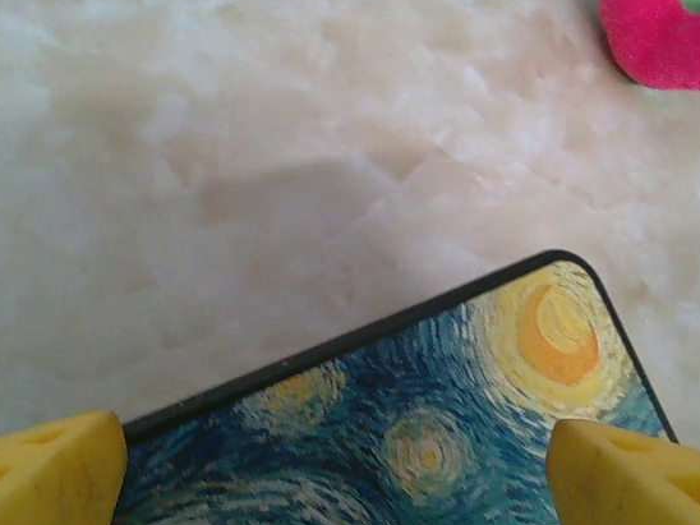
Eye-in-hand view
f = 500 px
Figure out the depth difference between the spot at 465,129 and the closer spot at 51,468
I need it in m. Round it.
~0.18 meters
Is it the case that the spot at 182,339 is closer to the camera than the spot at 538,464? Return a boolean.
false
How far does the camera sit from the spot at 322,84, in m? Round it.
~0.23 meters
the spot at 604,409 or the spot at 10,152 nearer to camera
the spot at 604,409
